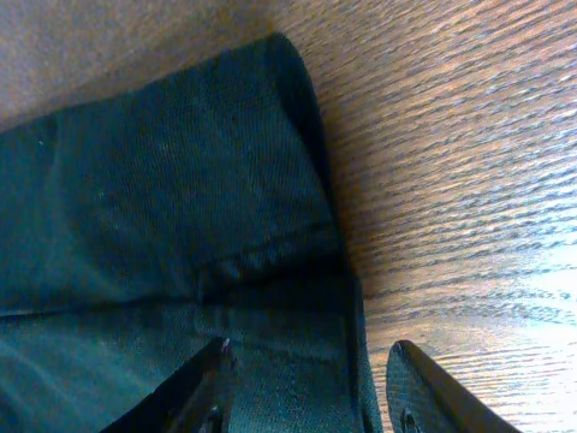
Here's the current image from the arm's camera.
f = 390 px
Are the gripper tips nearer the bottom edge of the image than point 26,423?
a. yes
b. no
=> b
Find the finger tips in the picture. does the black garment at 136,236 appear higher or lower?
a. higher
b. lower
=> a
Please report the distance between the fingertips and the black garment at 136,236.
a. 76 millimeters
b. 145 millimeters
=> a
